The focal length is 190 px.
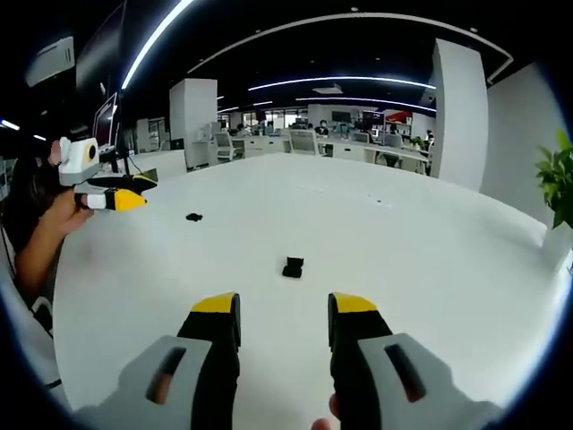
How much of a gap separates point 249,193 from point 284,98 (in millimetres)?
5438

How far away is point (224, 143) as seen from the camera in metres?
3.28

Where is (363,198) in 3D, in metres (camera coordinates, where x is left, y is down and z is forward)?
(-0.188, -0.040, 0.431)

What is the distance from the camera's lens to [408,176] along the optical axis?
0.74 m

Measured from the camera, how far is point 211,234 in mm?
276

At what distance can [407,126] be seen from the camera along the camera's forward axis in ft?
12.78

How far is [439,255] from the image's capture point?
8.38 inches

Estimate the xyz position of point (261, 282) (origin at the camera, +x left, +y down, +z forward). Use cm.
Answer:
(2.5, 7.1, 19.0)

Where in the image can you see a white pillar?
(459, 112)

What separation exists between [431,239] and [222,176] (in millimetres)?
611

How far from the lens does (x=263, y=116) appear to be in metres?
4.97

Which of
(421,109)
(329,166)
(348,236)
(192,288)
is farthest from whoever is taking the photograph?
(421,109)

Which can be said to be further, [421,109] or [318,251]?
[421,109]

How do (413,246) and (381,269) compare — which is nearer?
(381,269)

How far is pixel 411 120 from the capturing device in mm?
3794

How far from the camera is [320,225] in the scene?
12.08 inches

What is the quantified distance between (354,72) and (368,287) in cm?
489.4

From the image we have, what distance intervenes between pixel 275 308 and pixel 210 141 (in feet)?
13.34
